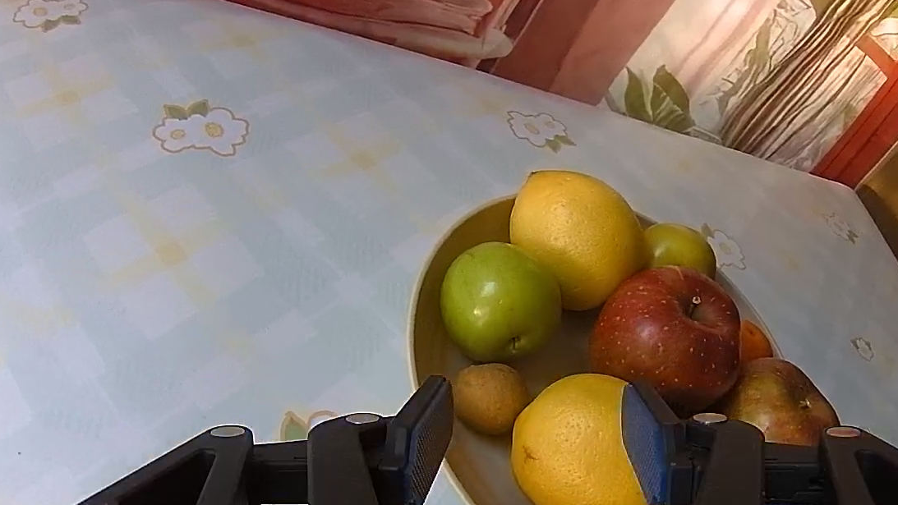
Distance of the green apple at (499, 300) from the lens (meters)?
about 0.215 m

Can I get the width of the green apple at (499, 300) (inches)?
about 1.7 in

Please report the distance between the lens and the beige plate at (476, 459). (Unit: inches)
about 8.2 in

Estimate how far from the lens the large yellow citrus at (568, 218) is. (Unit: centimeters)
about 24.6 cm

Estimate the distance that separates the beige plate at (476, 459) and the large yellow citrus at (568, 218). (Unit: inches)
about 3.9 in

